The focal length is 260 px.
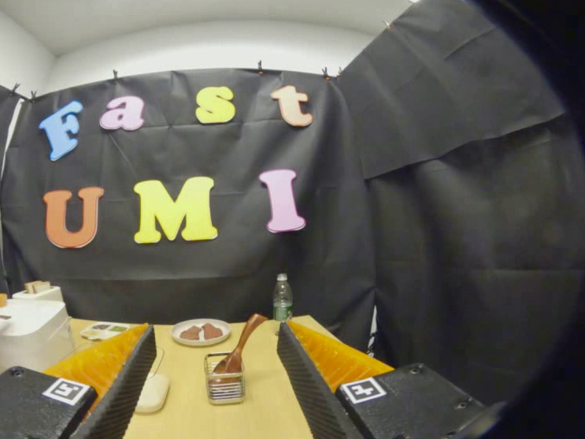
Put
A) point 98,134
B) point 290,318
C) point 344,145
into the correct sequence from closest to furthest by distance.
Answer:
point 290,318
point 98,134
point 344,145

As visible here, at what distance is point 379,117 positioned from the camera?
1.04 metres

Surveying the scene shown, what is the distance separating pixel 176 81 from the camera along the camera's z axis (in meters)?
1.00

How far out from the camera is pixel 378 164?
3.638 ft

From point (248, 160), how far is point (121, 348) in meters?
1.05

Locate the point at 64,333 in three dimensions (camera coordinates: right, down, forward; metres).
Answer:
(-0.488, 0.305, 0.340)

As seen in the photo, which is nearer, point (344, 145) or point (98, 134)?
point (98, 134)

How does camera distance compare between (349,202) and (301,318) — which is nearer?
(301,318)

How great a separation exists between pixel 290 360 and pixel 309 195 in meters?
1.01

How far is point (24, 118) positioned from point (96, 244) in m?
0.97

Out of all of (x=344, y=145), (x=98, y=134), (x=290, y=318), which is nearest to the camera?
(x=290, y=318)

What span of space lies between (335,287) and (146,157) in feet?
3.52

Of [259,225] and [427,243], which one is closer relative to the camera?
[427,243]

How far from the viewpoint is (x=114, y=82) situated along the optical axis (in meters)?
0.89

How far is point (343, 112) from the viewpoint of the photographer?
1230 mm

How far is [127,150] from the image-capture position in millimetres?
903

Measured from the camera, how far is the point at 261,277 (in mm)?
1019

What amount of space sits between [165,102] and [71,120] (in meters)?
0.50

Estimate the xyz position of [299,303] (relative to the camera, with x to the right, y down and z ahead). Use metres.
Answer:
(0.049, 0.416, 1.082)

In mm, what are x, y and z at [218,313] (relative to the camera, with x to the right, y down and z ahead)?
(-283, 437, 938)

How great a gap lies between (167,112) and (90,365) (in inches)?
47.99

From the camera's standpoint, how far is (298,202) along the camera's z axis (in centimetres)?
108.3

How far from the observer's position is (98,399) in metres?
0.05
